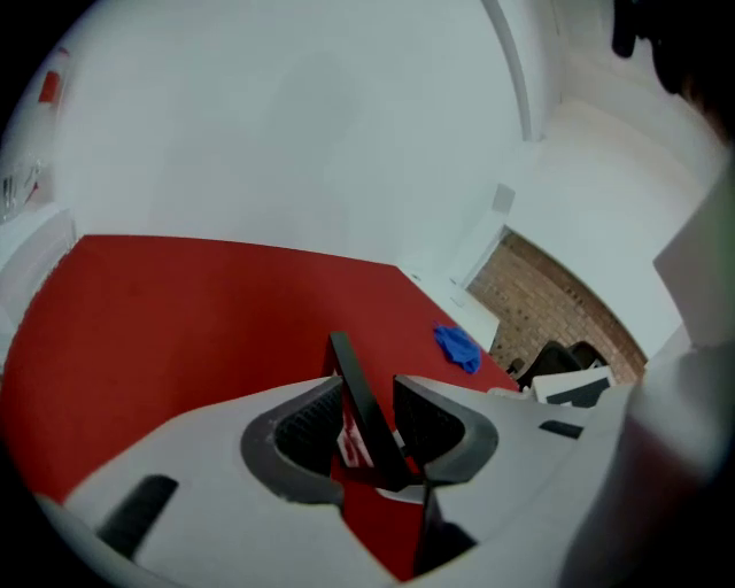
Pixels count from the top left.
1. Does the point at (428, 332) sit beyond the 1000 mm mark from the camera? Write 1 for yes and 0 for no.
0
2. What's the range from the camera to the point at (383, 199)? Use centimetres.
60.0 cm
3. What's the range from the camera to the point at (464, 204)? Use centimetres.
93.4 cm
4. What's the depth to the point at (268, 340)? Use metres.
0.254 m
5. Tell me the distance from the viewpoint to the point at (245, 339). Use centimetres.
23.3 cm
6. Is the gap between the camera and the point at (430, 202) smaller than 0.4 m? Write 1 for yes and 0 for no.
0
